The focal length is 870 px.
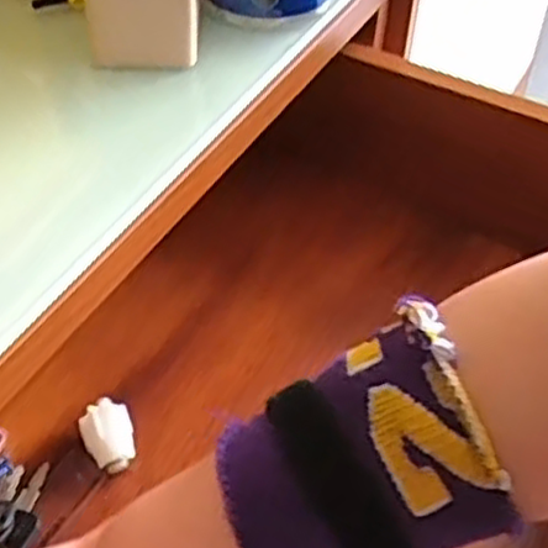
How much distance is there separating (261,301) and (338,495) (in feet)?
1.04

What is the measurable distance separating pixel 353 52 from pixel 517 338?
37.2 centimetres

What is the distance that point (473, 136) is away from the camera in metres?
0.60

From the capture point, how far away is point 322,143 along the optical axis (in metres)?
0.66

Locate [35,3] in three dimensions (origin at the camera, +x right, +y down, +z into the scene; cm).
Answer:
(-14.7, -16.7, 53.0)

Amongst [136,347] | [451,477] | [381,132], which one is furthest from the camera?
[381,132]

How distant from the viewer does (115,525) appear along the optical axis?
328 mm

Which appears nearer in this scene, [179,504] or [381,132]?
[179,504]

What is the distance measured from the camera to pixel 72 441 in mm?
518

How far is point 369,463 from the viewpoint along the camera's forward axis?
0.29 m

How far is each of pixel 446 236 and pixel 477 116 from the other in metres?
0.11

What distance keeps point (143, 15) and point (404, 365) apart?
26.6 centimetres

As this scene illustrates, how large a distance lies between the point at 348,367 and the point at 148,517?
0.09 metres

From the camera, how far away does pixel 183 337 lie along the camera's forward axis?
23.00 inches

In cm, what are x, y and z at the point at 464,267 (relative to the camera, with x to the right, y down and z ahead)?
(14.4, -0.5, 66.5)

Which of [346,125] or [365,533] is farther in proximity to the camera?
[346,125]

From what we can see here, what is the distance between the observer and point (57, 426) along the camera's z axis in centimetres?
52.6

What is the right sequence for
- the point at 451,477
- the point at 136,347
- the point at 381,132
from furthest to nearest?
the point at 381,132, the point at 136,347, the point at 451,477

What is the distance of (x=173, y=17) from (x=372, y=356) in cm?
24.6

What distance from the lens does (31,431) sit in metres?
0.52

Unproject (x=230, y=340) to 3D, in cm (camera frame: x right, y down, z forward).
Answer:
(-3.0, 4.5, 59.7)

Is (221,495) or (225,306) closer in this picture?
(221,495)

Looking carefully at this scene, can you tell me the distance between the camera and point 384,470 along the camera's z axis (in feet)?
0.94
